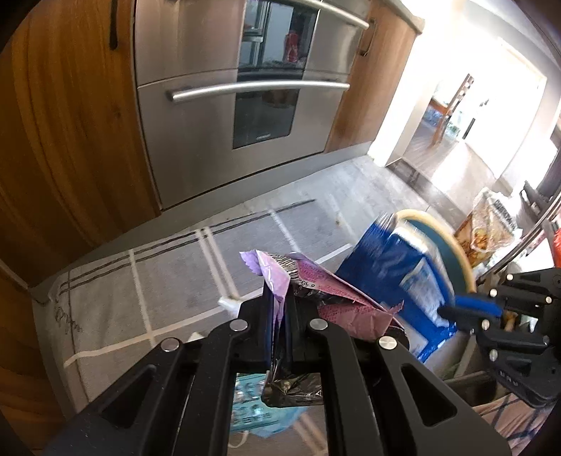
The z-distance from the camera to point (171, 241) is 0.31 meters.
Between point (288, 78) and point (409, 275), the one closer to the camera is point (409, 275).
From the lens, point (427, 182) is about 1.08 meters away.
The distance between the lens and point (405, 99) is 0.77 meters.
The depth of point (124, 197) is 0.38 meters.
